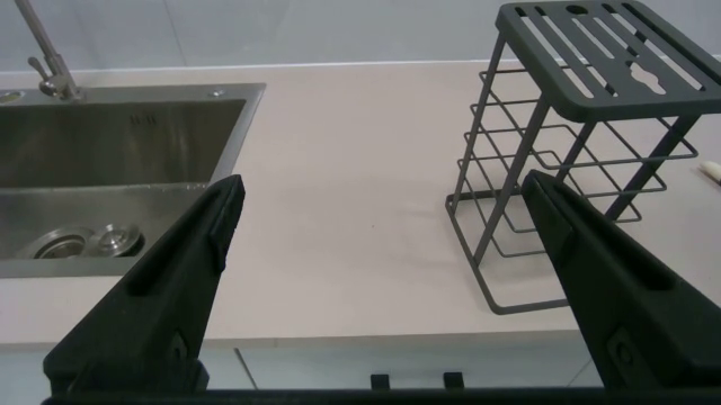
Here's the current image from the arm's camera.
Is the camera more than 21 cm away from the point at column 385, row 260? Answer: yes
Please identify which of the point at column 416, row 183 and the point at column 335, row 254 is nearest the camera. Answer in a sentence. Answer: The point at column 335, row 254 is closest.
From the point at column 229, row 162, how far is the point at column 335, row 254, in cm? Answer in a sentence. Answer: They're about 21.6 cm apart.
For this image, determine the depth of the point at column 625, row 82. Measure in cm. Tell me briefly. Answer: About 21.3 cm from the camera.
Distance, the point at column 424, row 155 to the point at column 385, row 260, in cm? Tell me briefly. Answer: approx 18.7 cm
The point at column 550, row 336 or the point at column 424, row 155: which one is nearer the camera? Tell me briefly. Answer: The point at column 550, row 336, it seems.
Camera distance of the point at column 229, row 162, in cm? Tell me briefly. Answer: About 49.6 cm.
